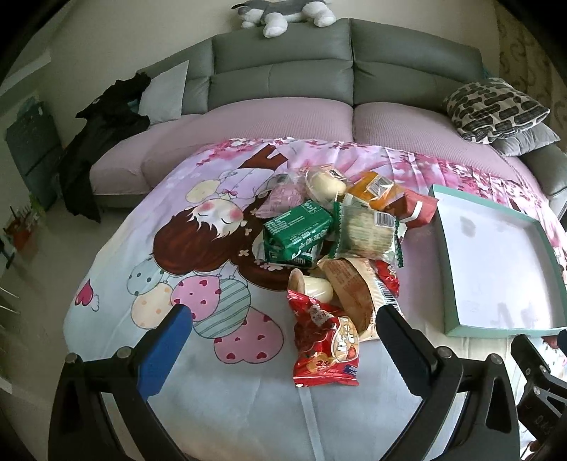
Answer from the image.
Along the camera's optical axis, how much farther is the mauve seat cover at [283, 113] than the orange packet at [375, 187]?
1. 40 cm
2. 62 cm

1.

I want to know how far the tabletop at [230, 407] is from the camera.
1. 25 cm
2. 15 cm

2.

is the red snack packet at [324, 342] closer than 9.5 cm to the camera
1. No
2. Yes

1.

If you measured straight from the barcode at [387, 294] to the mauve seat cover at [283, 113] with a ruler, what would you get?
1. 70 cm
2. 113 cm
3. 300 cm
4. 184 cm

1.

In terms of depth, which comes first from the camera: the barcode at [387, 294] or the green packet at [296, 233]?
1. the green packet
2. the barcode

2.

